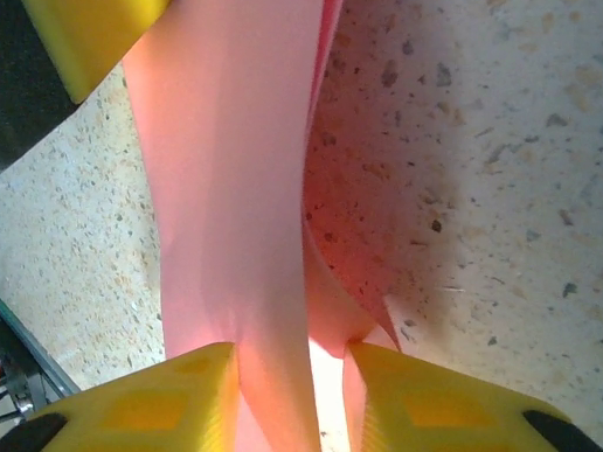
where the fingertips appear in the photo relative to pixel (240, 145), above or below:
below
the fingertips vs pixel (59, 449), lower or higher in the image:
higher
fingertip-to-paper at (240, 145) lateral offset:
1.2 cm to the left
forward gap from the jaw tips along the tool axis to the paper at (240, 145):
3.3 cm
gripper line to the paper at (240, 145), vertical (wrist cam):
3.5 cm up
